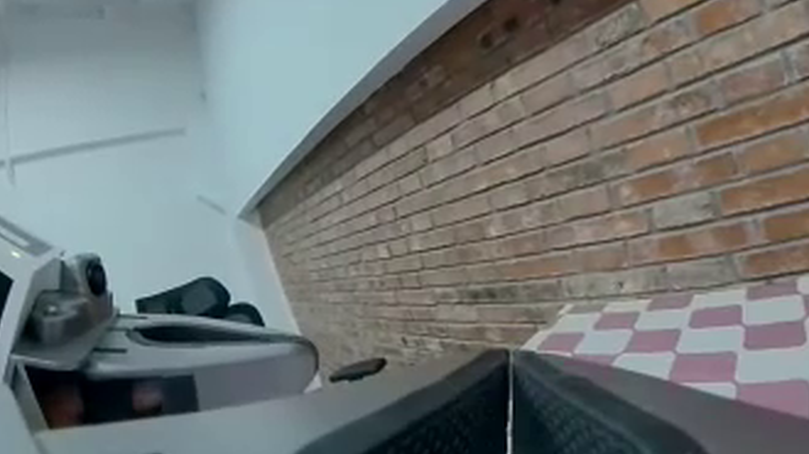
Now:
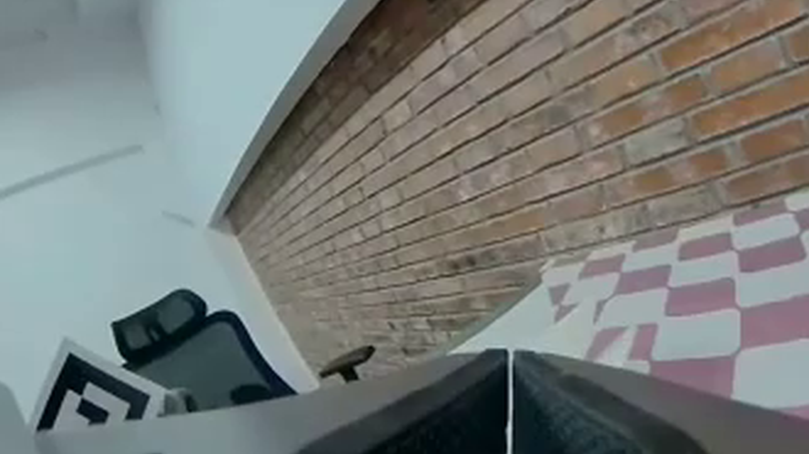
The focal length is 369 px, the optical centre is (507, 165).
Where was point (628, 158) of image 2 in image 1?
[654, 221]
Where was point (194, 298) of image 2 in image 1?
[219, 287]
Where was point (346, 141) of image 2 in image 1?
[387, 161]
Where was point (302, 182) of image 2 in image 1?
[338, 192]
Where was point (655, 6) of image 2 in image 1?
[697, 83]
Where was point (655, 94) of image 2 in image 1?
[688, 166]
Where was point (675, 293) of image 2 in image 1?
[680, 359]
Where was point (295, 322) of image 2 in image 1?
[309, 322]
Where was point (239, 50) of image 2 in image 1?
[294, 61]
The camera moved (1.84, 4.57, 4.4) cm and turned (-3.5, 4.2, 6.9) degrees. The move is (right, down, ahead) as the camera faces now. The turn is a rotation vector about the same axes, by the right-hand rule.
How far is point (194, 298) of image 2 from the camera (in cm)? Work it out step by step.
Same point in image 1: (219, 287)
Lens distortion: too large to triangulate
Depth ≈ 105.0 cm
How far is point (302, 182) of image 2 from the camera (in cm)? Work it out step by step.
Same point in image 1: (338, 192)
Lens distortion: too large to triangulate
Depth ≈ 131.5 cm
